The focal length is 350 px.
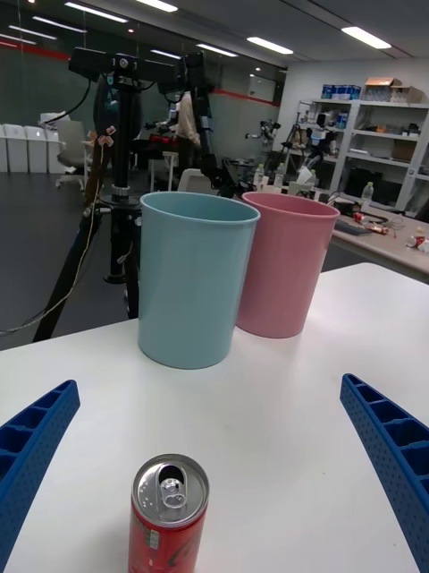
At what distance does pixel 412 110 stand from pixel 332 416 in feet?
24.757

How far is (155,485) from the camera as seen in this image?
0.769 ft

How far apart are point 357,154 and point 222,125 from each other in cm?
281.0

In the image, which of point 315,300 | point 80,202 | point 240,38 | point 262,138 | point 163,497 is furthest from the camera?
point 262,138

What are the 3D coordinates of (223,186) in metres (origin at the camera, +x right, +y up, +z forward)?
(0.026, 0.244, 0.841)

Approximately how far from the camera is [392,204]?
21.870 feet

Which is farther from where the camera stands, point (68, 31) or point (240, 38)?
point (240, 38)

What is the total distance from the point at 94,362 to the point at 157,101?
24.477 ft

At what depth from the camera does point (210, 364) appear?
0.519 metres

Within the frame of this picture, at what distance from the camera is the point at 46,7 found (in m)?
5.733

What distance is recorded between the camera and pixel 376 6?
457.0cm

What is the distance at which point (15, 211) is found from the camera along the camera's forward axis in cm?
407.4

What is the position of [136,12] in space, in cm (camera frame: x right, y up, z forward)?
(-133.1, 478.3, 603.6)

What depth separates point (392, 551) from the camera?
31.1 centimetres

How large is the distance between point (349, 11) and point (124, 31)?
12.905 feet

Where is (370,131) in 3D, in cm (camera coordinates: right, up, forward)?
(302.1, 300.9, 666.8)

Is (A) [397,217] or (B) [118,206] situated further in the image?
(A) [397,217]

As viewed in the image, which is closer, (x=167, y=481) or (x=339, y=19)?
(x=167, y=481)

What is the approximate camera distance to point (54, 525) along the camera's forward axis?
29.4 cm

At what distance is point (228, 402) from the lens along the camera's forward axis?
0.458m

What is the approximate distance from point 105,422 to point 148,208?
0.258m

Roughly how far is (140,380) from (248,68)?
8.178m

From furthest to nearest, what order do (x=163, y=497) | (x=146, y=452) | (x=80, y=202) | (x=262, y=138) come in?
1. (x=262, y=138)
2. (x=80, y=202)
3. (x=146, y=452)
4. (x=163, y=497)
